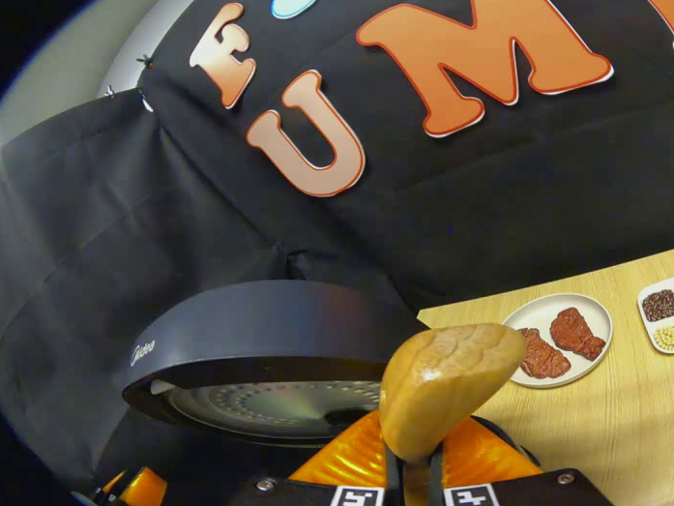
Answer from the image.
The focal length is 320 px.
Q1. Say which is more distant from the camera: the white plate @ column 557, row 306 or the wooden spoon @ column 448, row 383.
A1. white plate

Q2. Which is nearer in depth, the surface at column 552, row 314 or the surface at column 409, row 283?
A2. surface at column 552, row 314

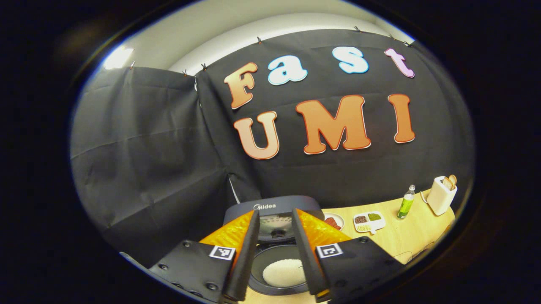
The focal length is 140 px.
Q3. Say which is more distant from the camera: the surface at column 202, row 146 or the surface at column 242, row 187.
A3. surface at column 242, row 187

Q4. Which is nearer in depth, the surface at column 194, row 124 or the surface at column 373, row 139?
A4. surface at column 373, row 139

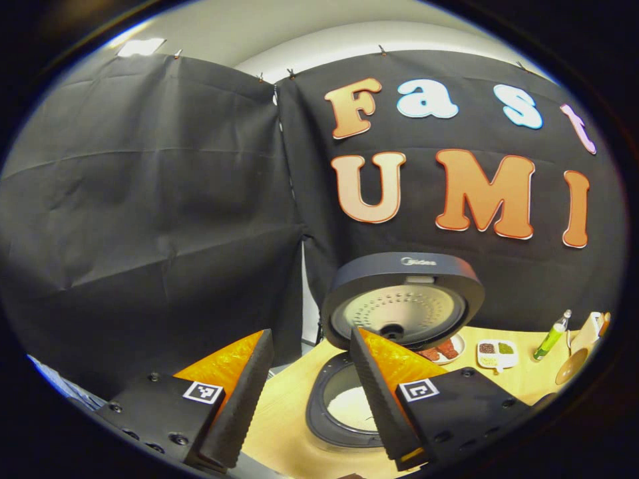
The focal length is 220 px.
Q5. Say which is more distant from the camera: the surface at column 384, row 112 or the black rice cooker @ column 402, row 299.
A5. surface at column 384, row 112

Q6. Which is nearer in depth, the surface at column 432, row 131 or the surface at column 452, row 309?
A6. surface at column 452, row 309

